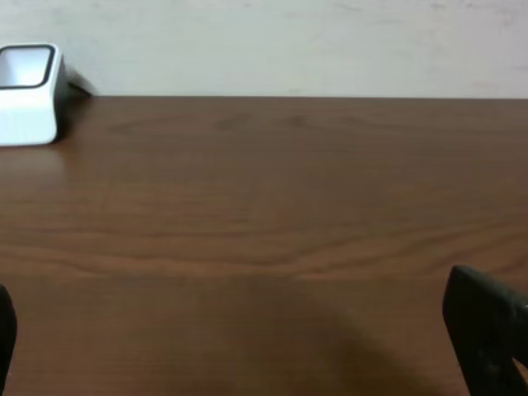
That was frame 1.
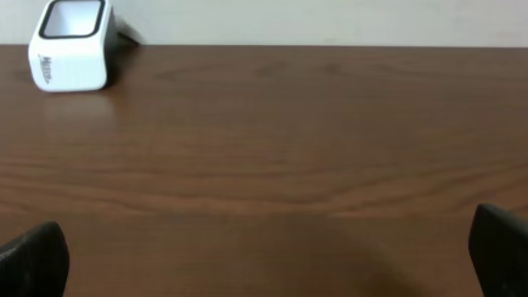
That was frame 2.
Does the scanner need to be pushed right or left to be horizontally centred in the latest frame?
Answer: Right
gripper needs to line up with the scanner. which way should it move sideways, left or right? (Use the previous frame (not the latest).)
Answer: Left
